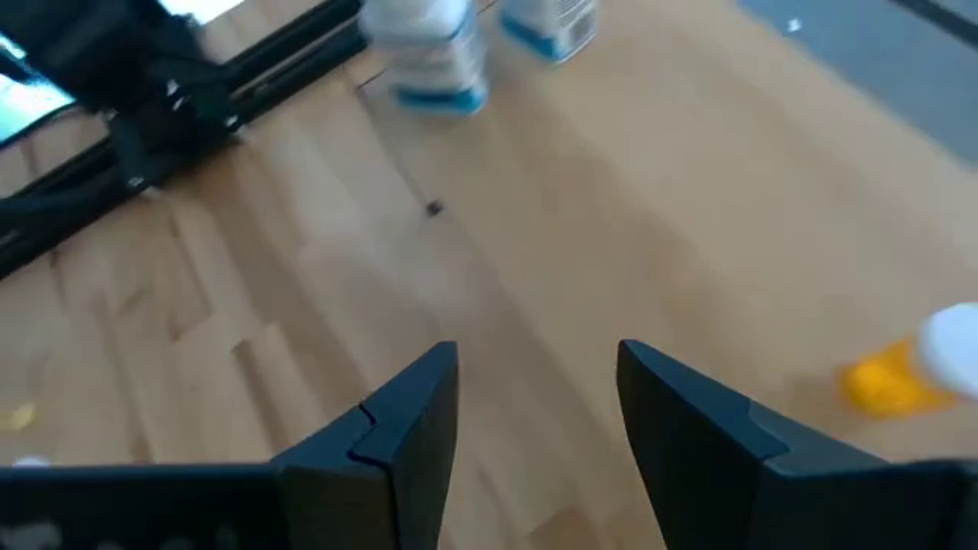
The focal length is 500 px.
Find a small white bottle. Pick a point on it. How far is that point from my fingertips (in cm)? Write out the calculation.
Where the fingertips would meet: pixel (546, 359), depth: about 10.9 cm
Small white bottle: pixel (552, 25), depth: about 25.3 cm
Ahead = object depth - fingertip depth = 25.3 - 10.9 = 14.4 cm
Right of the fingertips: about 1.7 cm
Down from the fingertips: about -14.8 cm
Distance = sqrt(ahead^2 + right^2 + down^2) = sqrt(14.4^2 + 1.7^2 + (-14.8)^2) = 20.7 cm
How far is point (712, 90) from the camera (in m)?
0.253
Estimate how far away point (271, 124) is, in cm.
50.2
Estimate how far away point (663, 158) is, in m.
0.243
